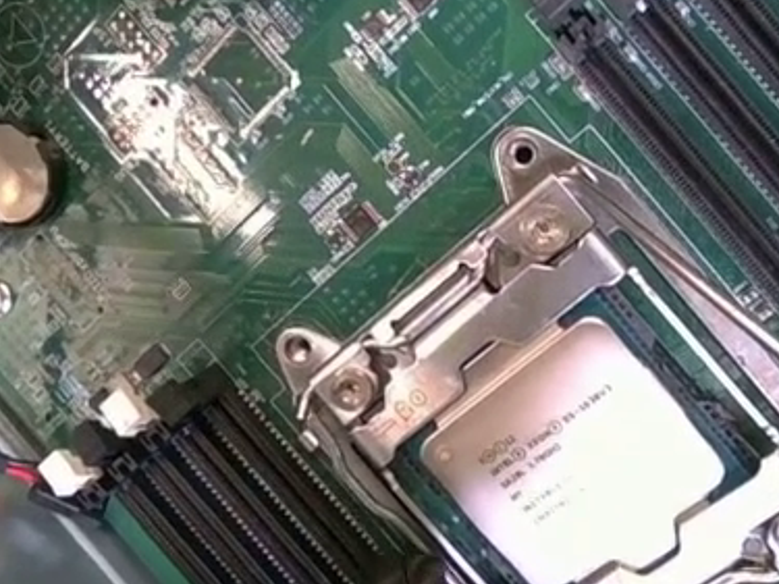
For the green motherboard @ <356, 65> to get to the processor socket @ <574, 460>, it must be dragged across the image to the right.
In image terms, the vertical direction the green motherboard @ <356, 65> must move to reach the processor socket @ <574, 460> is down.
